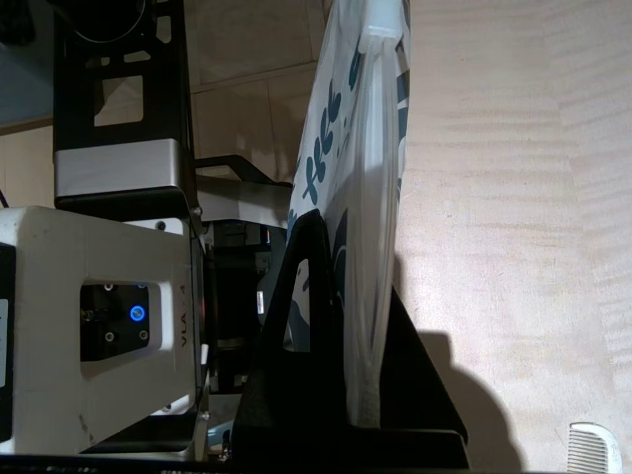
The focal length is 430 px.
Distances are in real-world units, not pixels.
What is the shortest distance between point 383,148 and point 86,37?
0.501 metres

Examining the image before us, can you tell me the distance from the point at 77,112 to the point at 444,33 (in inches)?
15.60

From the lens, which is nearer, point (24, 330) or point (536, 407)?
point (24, 330)

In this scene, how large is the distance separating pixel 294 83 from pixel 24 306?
1.008m

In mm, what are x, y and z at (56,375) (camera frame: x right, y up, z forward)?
(-141, -75, 221)

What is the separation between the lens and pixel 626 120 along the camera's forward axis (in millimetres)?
262

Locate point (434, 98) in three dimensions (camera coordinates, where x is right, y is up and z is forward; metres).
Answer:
(0.075, 0.089, 0.277)

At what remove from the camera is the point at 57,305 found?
22.6cm

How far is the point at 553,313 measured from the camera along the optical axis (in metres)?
0.254

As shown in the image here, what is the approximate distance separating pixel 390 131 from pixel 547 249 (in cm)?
22.0

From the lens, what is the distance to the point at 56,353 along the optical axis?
0.222 m

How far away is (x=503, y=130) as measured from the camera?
0.269m

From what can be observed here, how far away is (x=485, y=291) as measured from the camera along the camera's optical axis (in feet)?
0.852

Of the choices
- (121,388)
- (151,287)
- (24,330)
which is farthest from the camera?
(151,287)

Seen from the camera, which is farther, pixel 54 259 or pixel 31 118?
pixel 31 118

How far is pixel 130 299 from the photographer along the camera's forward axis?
45.2 centimetres

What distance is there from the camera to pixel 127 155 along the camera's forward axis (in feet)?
1.447

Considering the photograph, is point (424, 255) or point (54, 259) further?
point (424, 255)

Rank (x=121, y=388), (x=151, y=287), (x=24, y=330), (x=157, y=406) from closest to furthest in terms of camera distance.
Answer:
1. (x=24, y=330)
2. (x=121, y=388)
3. (x=157, y=406)
4. (x=151, y=287)

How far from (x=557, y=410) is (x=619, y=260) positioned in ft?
0.304

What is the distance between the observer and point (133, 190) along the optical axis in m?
0.437

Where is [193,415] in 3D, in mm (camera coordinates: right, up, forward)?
(-126, -182, 423)

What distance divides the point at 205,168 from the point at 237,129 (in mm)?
268
